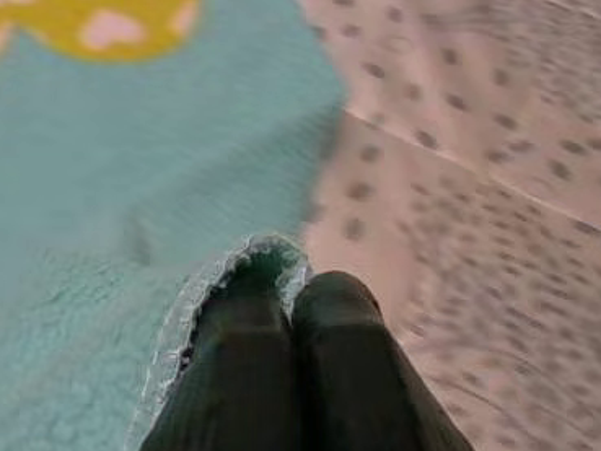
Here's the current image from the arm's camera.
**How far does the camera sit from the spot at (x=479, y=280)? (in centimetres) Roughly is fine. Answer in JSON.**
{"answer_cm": 20}

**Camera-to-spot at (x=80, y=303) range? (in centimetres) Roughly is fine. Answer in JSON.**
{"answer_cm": 15}

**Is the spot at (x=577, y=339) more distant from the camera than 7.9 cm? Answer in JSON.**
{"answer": true}

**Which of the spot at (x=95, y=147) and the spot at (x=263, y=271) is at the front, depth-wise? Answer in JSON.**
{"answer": "spot at (x=263, y=271)"}

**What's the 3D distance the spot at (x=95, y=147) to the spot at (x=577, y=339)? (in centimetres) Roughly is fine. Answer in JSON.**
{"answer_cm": 15}

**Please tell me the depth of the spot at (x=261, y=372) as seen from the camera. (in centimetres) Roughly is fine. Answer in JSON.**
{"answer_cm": 7}

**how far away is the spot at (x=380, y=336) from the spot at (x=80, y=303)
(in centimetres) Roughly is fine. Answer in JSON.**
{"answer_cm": 10}

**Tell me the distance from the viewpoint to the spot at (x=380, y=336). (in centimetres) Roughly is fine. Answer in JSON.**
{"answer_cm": 7}

